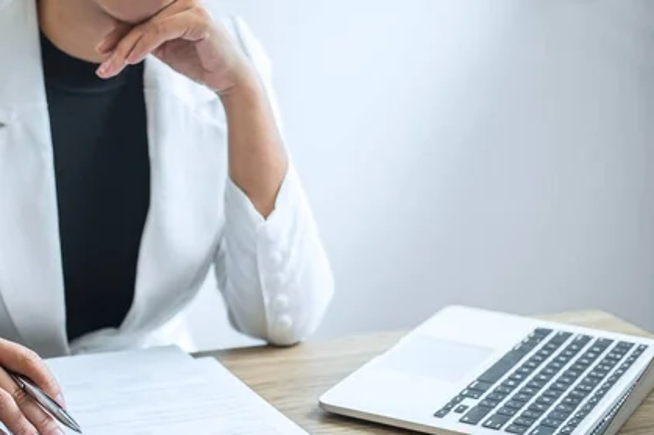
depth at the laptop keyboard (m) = 1.39
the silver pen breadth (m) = 0.01
